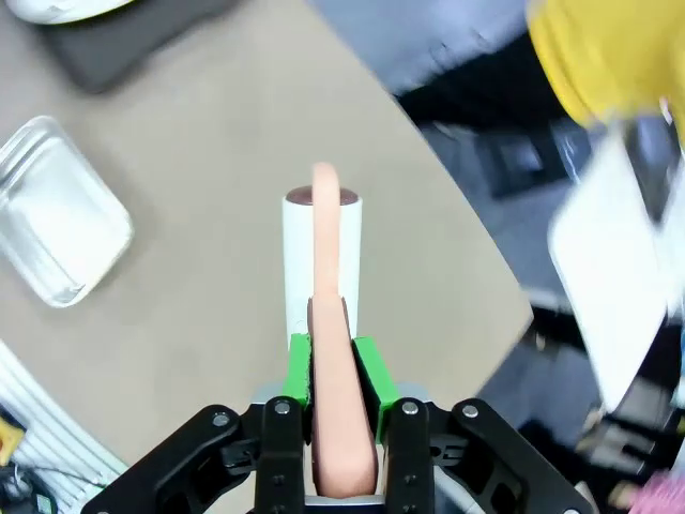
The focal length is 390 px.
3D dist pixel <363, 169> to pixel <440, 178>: 0.119 m
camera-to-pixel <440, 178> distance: 0.530 m
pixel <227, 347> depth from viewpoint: 0.439 m
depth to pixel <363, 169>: 0.487 m
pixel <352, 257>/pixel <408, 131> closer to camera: Pixel <352, 257>
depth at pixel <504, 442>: 0.091 m
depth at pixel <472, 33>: 1.502 m
